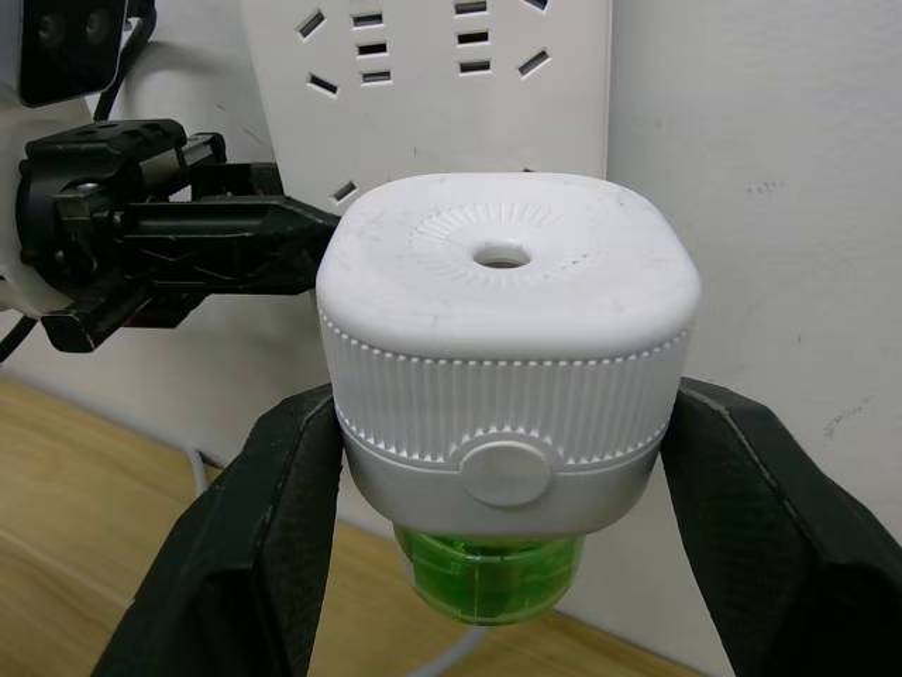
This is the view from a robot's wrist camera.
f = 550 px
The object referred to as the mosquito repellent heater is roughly 3 inches long.
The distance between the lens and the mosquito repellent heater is 3 inches.
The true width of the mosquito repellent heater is 2 inches.
